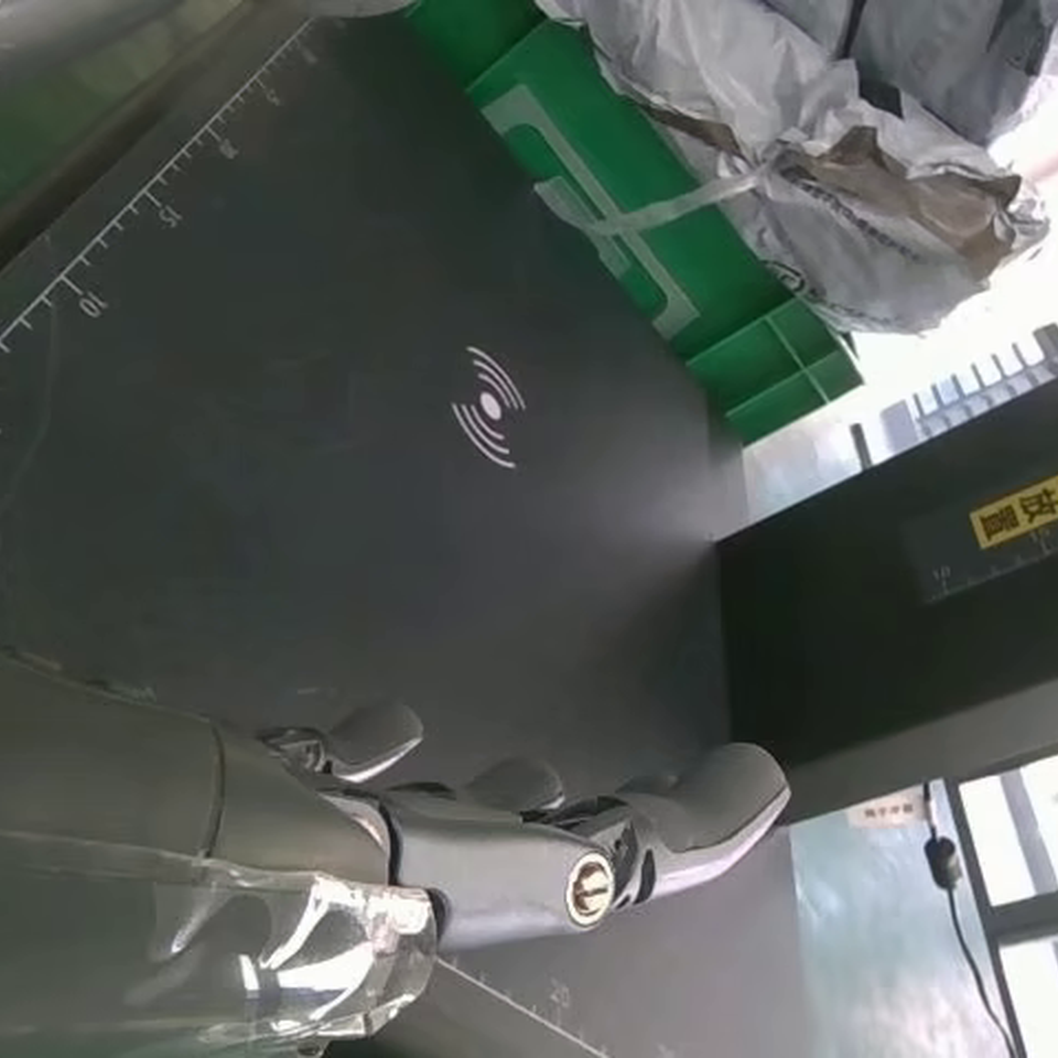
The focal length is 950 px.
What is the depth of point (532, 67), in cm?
48.0
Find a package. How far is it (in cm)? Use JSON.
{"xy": [821, 153], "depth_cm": 45.0}
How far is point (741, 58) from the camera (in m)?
0.44
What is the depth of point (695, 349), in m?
0.58
